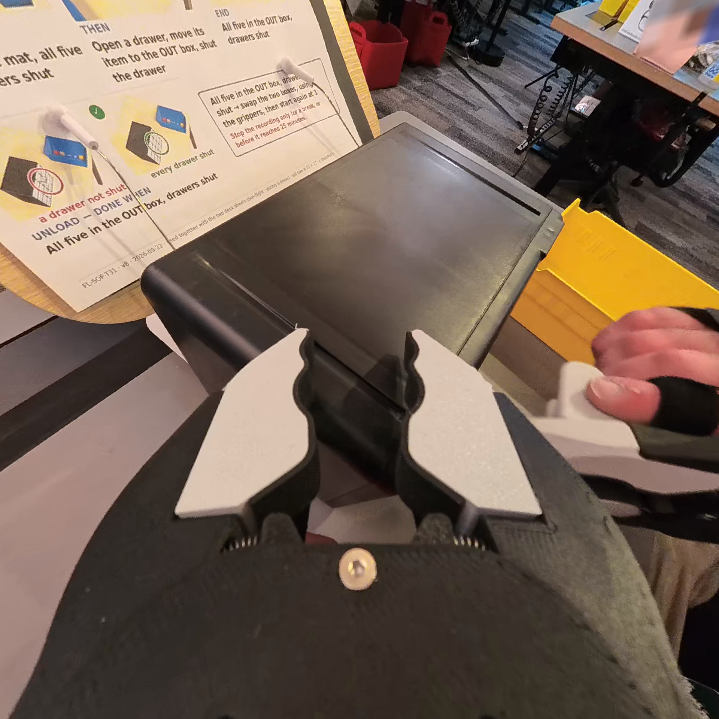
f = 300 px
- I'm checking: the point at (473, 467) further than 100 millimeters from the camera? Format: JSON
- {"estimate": false}
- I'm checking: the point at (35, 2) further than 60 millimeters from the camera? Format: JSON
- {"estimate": true}
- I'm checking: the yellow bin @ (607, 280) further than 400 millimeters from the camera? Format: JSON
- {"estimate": true}
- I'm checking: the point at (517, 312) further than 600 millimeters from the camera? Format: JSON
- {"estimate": false}
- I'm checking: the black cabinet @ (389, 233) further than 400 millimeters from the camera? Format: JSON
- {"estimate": false}
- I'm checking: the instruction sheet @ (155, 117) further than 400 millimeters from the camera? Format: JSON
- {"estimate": false}
